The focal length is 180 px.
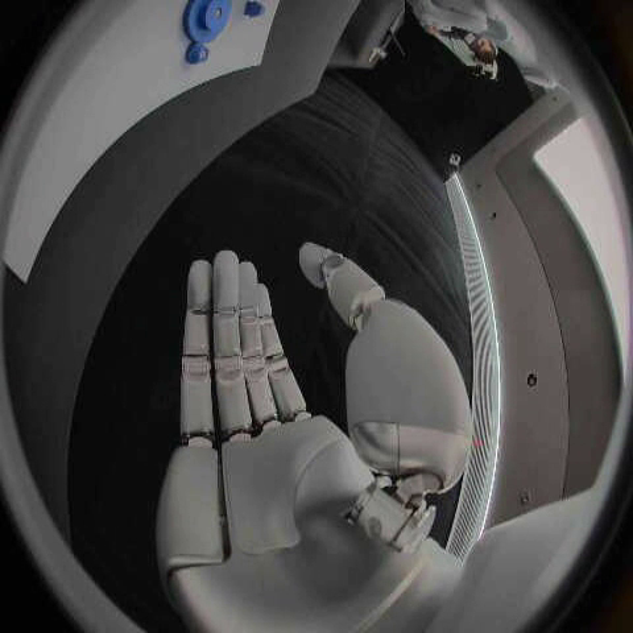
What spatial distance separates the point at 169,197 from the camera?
0.654ft

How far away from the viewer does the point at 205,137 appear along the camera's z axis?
20.1cm
